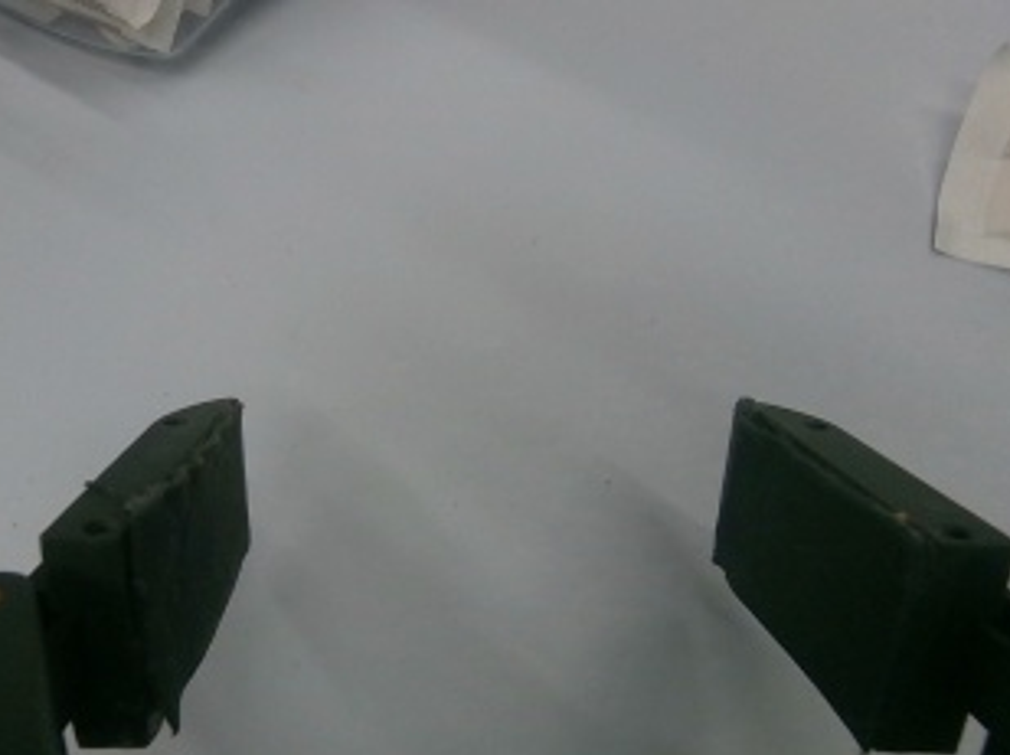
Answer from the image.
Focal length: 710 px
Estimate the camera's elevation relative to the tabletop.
The camera is at 11.2cm.
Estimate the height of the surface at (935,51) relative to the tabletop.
Its height is 0.0cm.
